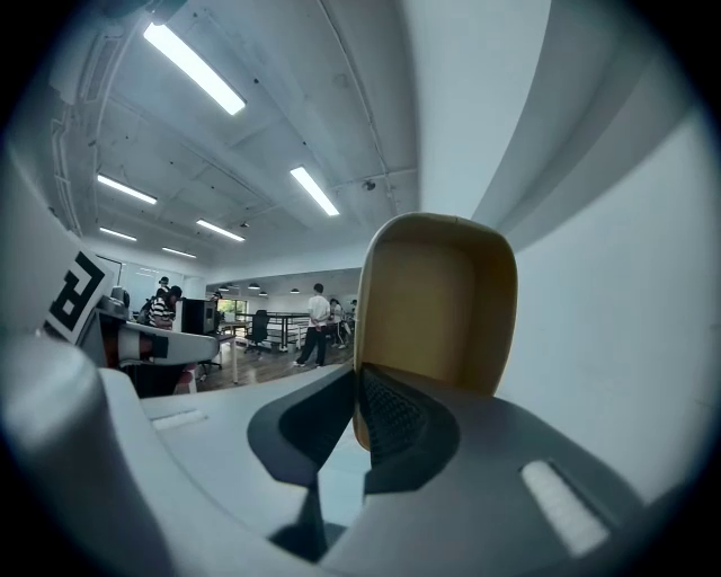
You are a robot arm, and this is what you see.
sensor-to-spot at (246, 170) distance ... 2.2 meters
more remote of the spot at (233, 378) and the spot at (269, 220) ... the spot at (269, 220)
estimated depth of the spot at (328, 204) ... 2.6 meters
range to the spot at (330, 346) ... 4.9 meters
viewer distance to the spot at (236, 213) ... 3.6 meters
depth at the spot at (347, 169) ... 2.2 meters
